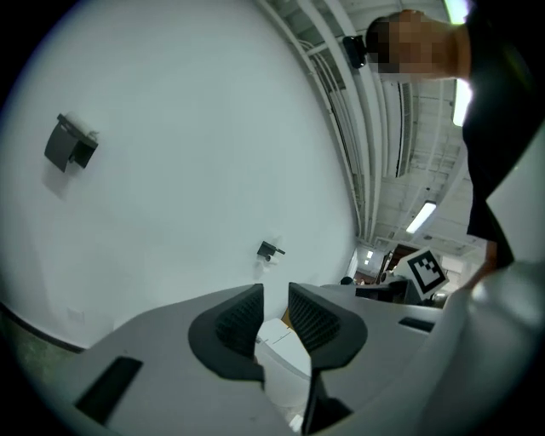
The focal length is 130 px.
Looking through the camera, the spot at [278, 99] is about 65.2 cm away.
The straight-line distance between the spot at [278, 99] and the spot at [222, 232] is 89.1 cm.
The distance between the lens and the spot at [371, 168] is 141.3 cm.
